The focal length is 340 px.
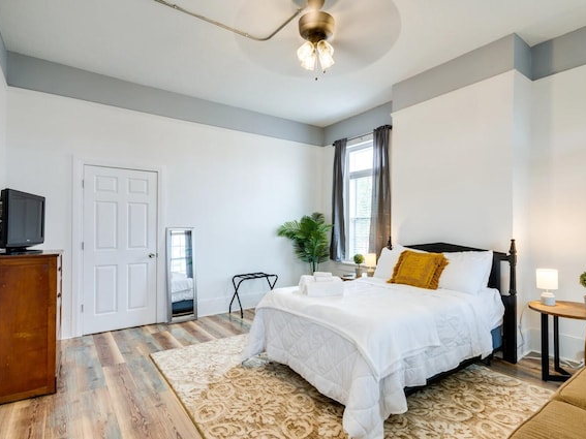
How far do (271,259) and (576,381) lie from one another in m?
4.36

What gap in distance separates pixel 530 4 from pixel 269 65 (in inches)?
93.7

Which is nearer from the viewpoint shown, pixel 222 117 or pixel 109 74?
pixel 109 74

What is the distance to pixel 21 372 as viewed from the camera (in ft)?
8.35

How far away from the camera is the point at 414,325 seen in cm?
222

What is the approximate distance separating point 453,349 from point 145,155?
13.6 ft

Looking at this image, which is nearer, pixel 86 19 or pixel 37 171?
pixel 86 19

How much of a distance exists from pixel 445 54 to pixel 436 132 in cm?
82

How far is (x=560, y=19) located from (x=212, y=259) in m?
4.80

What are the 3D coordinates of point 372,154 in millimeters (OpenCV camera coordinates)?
(1259, -1023, 5221)

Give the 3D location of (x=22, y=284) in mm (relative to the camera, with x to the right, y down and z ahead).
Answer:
(-2012, 486, 2594)

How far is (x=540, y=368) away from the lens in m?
2.92

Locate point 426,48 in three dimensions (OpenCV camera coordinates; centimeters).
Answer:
(138, -177, 340)

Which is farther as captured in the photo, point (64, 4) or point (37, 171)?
point (37, 171)

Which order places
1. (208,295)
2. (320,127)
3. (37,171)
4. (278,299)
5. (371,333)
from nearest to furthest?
1. (371,333)
2. (278,299)
3. (37,171)
4. (208,295)
5. (320,127)

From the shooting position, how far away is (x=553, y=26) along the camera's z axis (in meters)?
3.00

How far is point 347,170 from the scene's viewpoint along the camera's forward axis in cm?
562

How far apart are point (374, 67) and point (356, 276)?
106 inches

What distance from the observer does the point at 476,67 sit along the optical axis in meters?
3.43

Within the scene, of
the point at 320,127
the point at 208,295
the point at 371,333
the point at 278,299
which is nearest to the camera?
the point at 371,333

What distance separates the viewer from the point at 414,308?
235cm

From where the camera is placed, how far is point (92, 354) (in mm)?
3439

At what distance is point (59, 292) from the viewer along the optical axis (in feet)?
9.56
